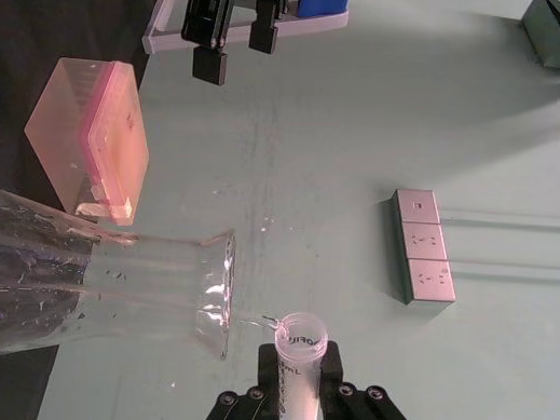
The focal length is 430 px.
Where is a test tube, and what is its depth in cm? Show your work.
Pixel: (300, 330)
Endpoints: (278, 377), (319, 377)
Size in pixels = 319 − 278 = 41 px
True size ≈ 1.4 cm
Depth = focal length × true size / size in pixels = 430 × 1.4 / 41 = 14.7 cm
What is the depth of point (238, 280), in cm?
81.6
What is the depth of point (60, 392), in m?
0.681
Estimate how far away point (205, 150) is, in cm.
96.8
